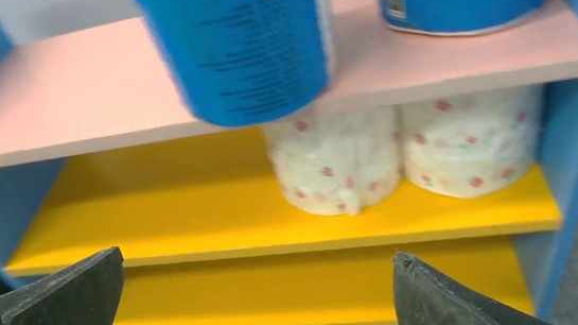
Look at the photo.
Query: Sliding the pink top board at (76, 97) straight sideways out of the frame, which way is the longer trip, right or left? Answer in JSON.
Result: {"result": "right"}
Query: To move the yellow board at (179, 201) toward the frame edge it is already nearest, should the wrist yaw right or left? Answer in JSON.
Result: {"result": "right"}
